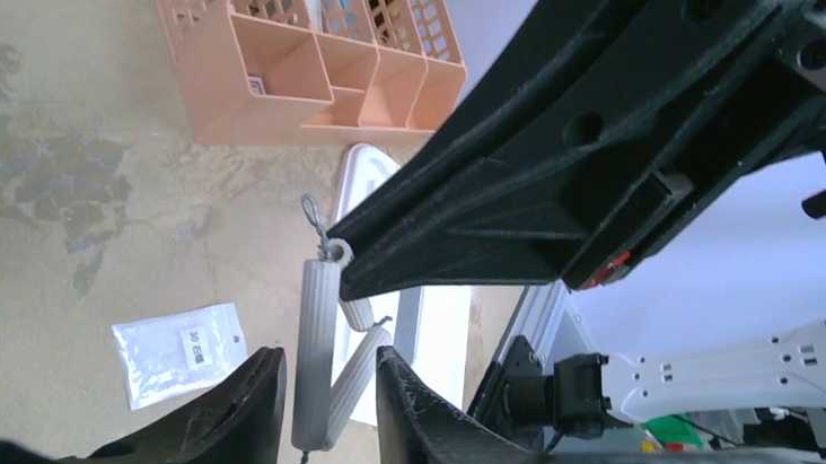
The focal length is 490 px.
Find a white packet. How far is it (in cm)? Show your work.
Location: (183, 350)
Edges: (125, 367), (244, 339)
Span in the image = sqrt((244 - 125)^2 + (367 - 339)^2) = 122 px
Actual span: about 9.1 cm
Depth = focal length * actual span / span in the image = 490 * 9.1 / 122 = 36.5 cm
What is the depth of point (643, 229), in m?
0.142
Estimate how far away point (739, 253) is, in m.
0.652
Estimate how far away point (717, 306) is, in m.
0.708
